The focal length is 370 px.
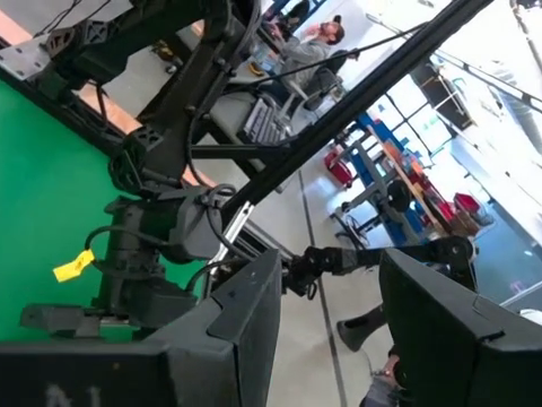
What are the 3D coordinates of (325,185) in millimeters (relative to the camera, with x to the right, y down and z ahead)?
(727, -229, 4791)

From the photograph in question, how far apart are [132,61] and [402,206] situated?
286.9cm

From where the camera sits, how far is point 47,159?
0.543 m

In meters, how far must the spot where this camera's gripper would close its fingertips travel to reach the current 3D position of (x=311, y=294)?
0.784

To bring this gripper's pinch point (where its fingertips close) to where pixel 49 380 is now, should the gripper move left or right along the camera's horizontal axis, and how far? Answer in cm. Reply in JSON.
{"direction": "left", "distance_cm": 3.9}

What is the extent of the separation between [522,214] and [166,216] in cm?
525.6

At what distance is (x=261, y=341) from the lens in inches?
2.98

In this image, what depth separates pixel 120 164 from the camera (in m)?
0.413

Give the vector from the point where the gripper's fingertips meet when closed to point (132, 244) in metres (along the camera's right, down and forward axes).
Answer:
(-0.161, 0.023, 0.282)

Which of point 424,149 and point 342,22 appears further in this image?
point 424,149

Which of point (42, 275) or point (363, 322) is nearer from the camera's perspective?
point (42, 275)

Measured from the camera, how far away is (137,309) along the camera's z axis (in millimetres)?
369

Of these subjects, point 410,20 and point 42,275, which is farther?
point 410,20

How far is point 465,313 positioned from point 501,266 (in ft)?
17.531

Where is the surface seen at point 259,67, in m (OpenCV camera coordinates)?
(-0.041, -0.499, 1.351)

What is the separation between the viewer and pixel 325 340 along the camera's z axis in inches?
98.94

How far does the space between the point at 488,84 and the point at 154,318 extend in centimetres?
461.5

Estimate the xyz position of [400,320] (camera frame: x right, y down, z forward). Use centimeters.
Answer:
(3.2, 2.9, 8.7)

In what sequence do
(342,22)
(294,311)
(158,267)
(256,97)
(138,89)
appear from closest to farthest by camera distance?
1. (158,267)
2. (256,97)
3. (294,311)
4. (138,89)
5. (342,22)

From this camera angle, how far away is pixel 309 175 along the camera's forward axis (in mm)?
4546

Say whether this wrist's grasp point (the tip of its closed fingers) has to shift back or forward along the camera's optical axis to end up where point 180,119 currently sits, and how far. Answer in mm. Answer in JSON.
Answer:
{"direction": "forward", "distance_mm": 304}

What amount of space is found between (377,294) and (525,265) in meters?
2.123

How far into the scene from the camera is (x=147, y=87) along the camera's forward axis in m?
2.889

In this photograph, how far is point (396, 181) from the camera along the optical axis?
3900mm

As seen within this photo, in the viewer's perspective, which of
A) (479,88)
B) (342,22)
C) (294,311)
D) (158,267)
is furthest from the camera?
(479,88)

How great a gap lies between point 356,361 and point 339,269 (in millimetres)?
2160

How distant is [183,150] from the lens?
424mm
